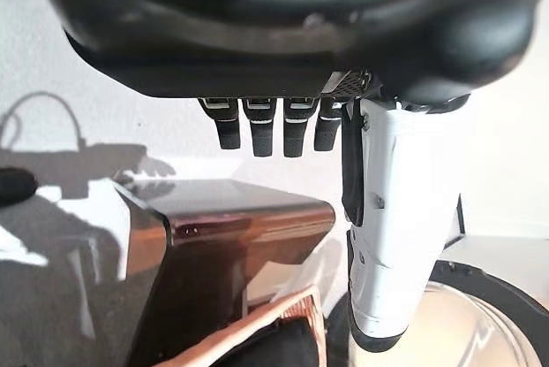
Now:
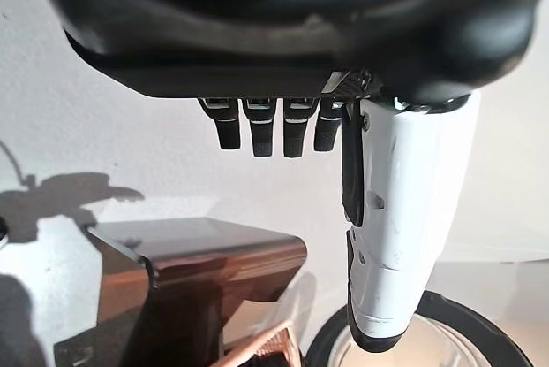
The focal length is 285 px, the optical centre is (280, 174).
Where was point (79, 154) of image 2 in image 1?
[104, 109]
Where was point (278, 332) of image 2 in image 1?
[302, 298]
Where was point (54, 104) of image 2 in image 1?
[76, 56]
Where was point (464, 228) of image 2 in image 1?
[505, 202]
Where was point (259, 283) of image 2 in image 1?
[283, 246]
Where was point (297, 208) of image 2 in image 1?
[325, 173]
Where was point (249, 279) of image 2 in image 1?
[273, 242]
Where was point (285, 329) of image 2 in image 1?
[310, 296]
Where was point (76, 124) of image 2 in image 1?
[99, 77]
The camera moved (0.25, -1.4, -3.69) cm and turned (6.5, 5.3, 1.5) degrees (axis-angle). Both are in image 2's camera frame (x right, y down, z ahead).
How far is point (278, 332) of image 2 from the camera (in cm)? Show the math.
In image 1: (302, 298)
Lens distortion: small
With the camera's turn undone = (302, 298) rotated by (-6.5, -5.3, -1.5) degrees = (280, 338)
Parallax in y = 338 - 332 = 6 px, too small to triangulate
Estimated depth ≈ 36.0 cm
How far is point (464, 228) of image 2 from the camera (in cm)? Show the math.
In image 1: (505, 202)
Lens distortion: small
With the camera's turn undone = (505, 202) rotated by (-6.5, -5.3, -1.5) degrees = (469, 227)
Parallax in x = 469 - 464 = 5 px, too small to triangulate
Estimated depth ≈ 148.5 cm
